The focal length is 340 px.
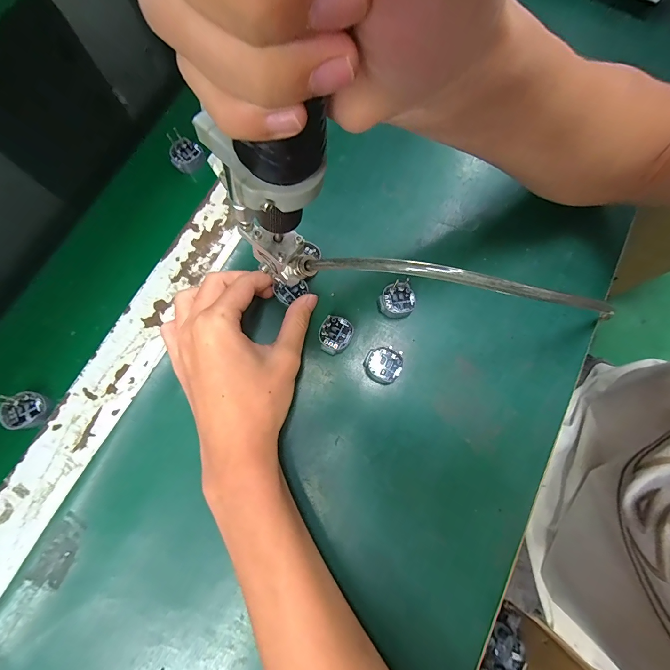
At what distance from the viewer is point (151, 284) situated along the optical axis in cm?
27.6

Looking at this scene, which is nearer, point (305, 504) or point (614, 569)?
point (305, 504)

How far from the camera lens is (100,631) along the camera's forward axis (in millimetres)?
218

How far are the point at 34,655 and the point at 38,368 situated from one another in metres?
0.196

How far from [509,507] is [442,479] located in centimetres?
5.0

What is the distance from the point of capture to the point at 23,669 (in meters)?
0.213

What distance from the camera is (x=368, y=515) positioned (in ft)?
0.784

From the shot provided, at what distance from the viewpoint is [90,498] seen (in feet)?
0.758

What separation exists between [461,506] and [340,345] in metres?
0.144

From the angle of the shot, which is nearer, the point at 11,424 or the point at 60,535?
the point at 60,535

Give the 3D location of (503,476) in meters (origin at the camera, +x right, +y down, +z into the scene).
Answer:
(0.122, 0.102, 0.243)

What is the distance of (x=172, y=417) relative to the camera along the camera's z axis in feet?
0.839

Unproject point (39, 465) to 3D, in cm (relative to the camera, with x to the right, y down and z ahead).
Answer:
(-21.2, 9.4, 24.1)

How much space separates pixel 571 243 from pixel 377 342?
7.39 inches

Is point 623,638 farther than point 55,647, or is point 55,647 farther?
point 623,638

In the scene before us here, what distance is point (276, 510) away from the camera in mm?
194

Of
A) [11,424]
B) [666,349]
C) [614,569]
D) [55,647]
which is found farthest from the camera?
[666,349]

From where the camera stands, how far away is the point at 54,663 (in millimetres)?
215

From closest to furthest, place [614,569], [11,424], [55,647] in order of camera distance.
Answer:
[55,647], [11,424], [614,569]

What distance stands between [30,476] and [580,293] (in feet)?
1.454

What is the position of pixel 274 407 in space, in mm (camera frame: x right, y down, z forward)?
(-39, 46, 213)

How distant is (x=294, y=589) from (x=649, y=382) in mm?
342

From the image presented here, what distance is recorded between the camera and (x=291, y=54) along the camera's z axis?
74 mm
